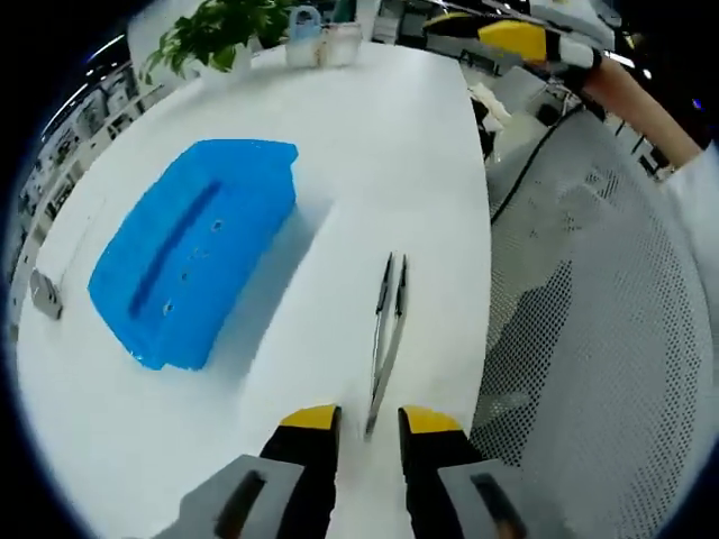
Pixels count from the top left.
Question: What's the distance from my viewpoint to pixel 367,299?
Answer: 6.0 inches

Question: Quick one: pixel 343,288 nearer the lens than pixel 382,181?
Answer: Yep

Question: Can you tell how far pixel 357,305 is from the camera?
Answer: 5.9 inches

